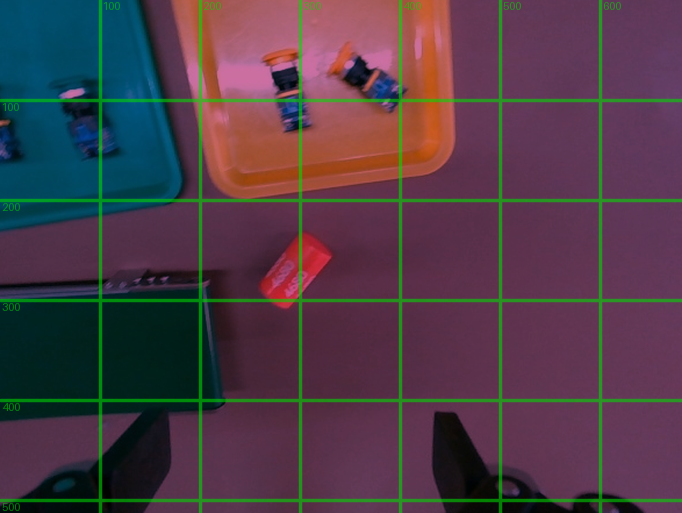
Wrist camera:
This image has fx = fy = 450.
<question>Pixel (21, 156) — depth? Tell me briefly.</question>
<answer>Looks like 19.0 in.</answer>
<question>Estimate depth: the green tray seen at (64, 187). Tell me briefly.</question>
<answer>Looks like 19.6 in.</answer>
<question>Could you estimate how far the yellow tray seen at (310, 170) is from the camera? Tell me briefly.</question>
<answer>Somewhere near 19.7 in.</answer>
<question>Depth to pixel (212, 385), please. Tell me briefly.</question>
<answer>Maybe 20.1 in.</answer>
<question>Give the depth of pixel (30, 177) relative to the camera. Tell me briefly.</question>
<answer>I'd estimate 19.4 in.</answer>
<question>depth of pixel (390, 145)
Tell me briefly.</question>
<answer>About 19.9 in.</answer>
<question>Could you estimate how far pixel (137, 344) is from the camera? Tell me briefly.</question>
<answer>I'd say 19.2 in.</answer>
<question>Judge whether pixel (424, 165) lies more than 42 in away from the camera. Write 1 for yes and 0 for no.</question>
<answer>0</answer>
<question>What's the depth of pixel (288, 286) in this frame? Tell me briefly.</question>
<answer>It's roughly 19.9 in from the lens.</answer>
